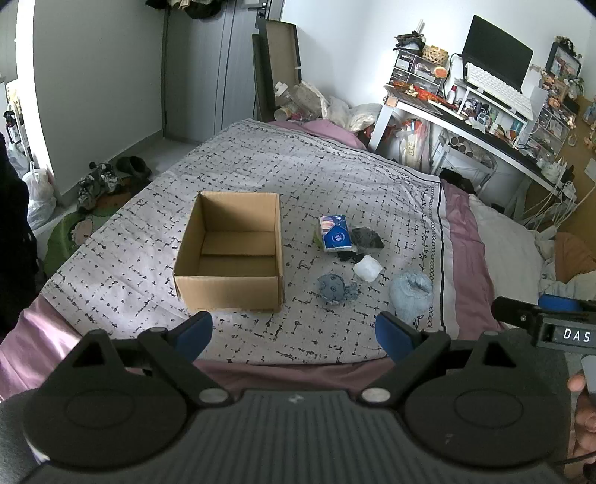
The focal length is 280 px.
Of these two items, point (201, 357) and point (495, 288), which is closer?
point (201, 357)

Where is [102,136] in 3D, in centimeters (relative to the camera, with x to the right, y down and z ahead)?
(-108.3, -63.3, 118.8)

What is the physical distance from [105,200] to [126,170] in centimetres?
25.5

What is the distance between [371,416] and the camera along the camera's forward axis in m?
0.051

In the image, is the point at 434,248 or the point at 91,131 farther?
the point at 91,131

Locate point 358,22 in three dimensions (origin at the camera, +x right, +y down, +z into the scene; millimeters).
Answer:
(297, -1046, 939)

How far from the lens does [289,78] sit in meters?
1.128

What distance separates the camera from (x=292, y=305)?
17.41 inches

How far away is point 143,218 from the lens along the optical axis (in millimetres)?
526

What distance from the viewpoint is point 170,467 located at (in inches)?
1.37

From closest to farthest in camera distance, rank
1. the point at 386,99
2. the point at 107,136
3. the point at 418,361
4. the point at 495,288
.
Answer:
the point at 418,361 < the point at 495,288 < the point at 386,99 < the point at 107,136

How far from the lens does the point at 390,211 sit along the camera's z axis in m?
0.673

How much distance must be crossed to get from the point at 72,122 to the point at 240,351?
1419mm

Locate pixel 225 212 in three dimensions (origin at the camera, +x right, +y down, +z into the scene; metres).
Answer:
(-0.129, -0.068, 0.508)

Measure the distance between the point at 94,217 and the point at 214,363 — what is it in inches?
45.73

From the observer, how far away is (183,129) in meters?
1.638

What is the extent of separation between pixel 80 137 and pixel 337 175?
4.358 ft

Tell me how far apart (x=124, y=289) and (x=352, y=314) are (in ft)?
1.286

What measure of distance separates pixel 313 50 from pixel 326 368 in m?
1.367

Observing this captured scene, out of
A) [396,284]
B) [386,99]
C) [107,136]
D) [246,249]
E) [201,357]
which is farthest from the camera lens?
[107,136]

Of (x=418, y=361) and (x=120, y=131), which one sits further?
(x=120, y=131)

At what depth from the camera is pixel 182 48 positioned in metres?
1.253

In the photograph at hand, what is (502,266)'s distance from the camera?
62.9 cm
